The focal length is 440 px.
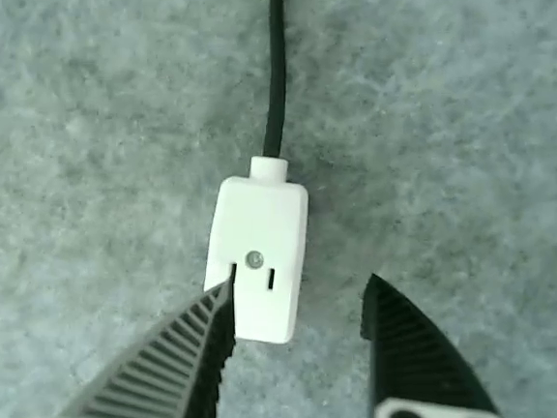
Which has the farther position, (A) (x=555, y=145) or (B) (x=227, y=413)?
(B) (x=227, y=413)

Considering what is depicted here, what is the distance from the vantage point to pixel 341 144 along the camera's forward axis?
0.145m

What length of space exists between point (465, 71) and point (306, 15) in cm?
5.3

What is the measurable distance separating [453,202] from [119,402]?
0.370 ft

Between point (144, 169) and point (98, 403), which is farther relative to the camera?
point (144, 169)

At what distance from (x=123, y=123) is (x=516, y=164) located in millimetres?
131

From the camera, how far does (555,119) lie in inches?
5.33

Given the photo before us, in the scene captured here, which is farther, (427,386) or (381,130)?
(381,130)

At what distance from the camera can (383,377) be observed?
8.6 cm

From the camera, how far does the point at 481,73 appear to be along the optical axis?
0.137m

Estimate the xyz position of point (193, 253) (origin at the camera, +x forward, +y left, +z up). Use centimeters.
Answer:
(15.6, 3.0, -1.6)

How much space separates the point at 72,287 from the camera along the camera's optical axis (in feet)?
0.540

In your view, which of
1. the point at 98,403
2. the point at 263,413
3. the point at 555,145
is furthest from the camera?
the point at 263,413

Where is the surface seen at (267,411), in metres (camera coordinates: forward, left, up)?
(0.159, 0.004, -0.074)

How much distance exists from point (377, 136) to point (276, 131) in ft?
0.109

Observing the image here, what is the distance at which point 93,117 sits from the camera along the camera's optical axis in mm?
155

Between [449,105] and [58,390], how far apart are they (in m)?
0.177

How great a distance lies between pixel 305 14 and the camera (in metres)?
0.142

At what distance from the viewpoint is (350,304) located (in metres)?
0.151

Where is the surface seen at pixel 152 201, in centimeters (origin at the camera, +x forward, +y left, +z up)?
(15.6, 4.5, 0.3)

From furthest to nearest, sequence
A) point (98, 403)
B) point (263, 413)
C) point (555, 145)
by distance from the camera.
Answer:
point (263, 413)
point (555, 145)
point (98, 403)

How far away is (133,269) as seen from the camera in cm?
16.0

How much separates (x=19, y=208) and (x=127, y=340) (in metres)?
0.063
